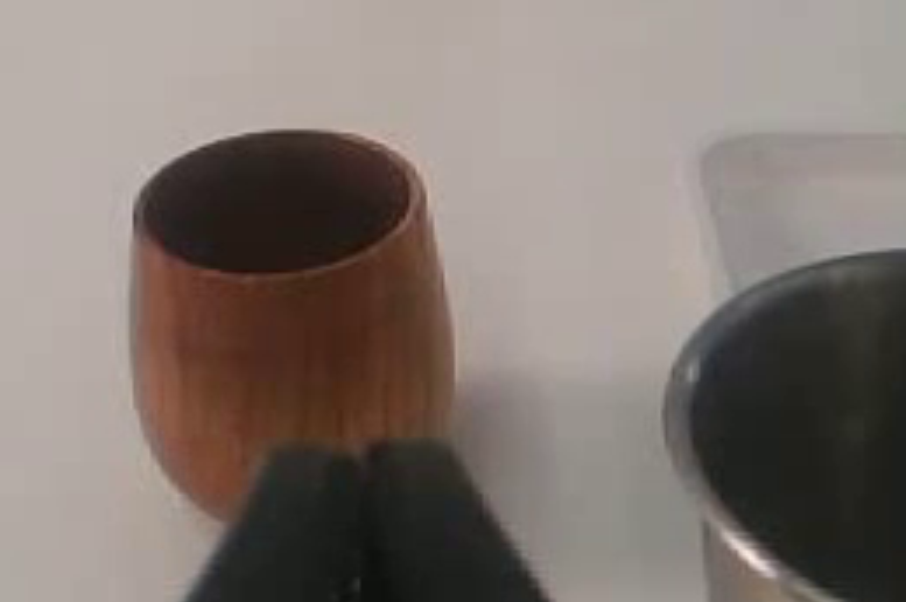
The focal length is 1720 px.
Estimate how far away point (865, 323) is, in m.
0.306
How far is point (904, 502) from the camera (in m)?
0.321
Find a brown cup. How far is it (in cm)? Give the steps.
Location: (288, 306)
Edges: (135, 346), (443, 282)
Apparent size = √((443 - 135)² + (346 - 282)²) = 315 px
Actual size ≈ 6.9 cm
Depth = focal length · actual size / apparent size = 1720 · 6.9 / 315 = 37.7 cm
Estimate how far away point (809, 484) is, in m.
0.312
